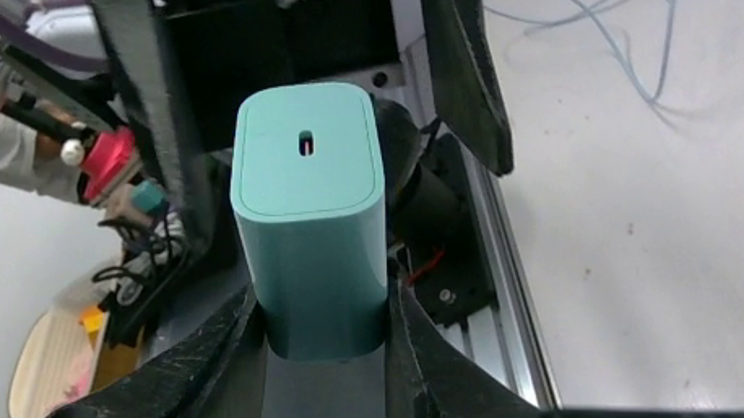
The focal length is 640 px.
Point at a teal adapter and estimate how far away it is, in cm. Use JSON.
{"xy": [309, 209], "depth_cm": 11.0}
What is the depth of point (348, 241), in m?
0.114
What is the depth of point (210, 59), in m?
0.211
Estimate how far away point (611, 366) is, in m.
0.401
